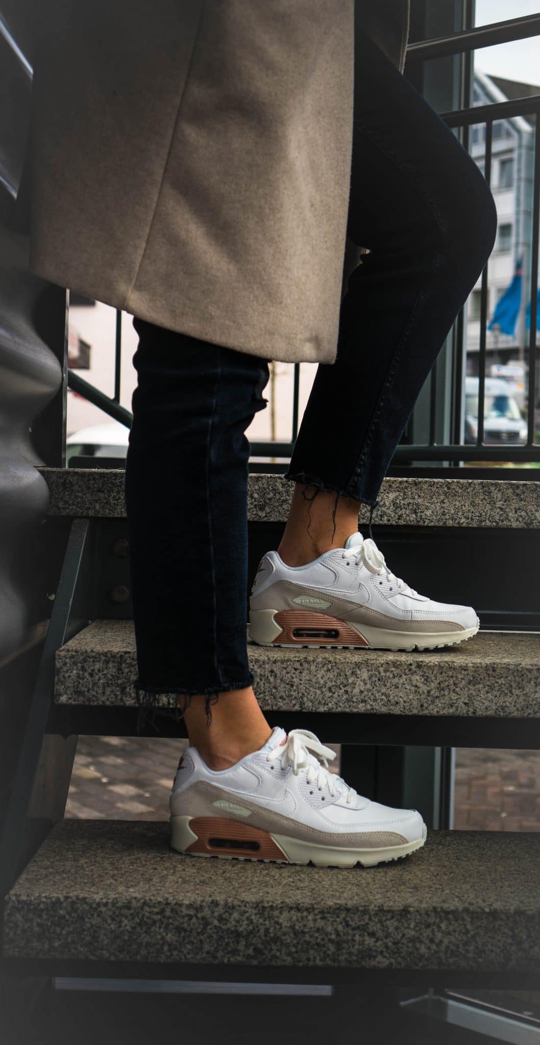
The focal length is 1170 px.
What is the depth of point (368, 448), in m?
1.377
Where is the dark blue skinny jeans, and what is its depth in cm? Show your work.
Pixel: (345, 395)
Opposite edges: (141, 688), (449, 134)
Size in pixels = √((449 − 141)² + (688 − 134)²) = 634 px
Real size ≈ 70.0 cm
Depth = focal length × real size / size in pixels = 1170 × 70.0 / 634 = 129.2 cm
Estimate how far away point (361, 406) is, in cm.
137.6
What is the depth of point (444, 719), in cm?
139.2
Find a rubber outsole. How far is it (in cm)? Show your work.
Pixel: (289, 850)
Opposite edges: (170, 841), (421, 847)
Size in pixels = √((421 − 170)² + (847 − 841)²) = 251 px
Real size ≈ 26.9 cm
Depth = focal length × real size / size in pixels = 1170 × 26.9 / 251 = 125.4 cm
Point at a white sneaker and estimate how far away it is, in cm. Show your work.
Pixel: (285, 810)
Opposite edges: (172, 793), (425, 831)
Size in pixels = √((425 − 172)² + (831 − 793)²) = 256 px
Real size ≈ 27.2 cm
Depth = focal length × real size / size in pixels = 1170 × 27.2 / 256 = 124.3 cm
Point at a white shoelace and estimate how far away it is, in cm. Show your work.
Pixel: (308, 763)
Opposite edges: (286, 742), (354, 797)
Size in pixels = √((354 − 286)² + (797 − 742)²) = 87 px
Real size ≈ 9.5 cm
Depth = focal length × real size / size in pixels = 1170 × 9.5 / 87 = 127.8 cm
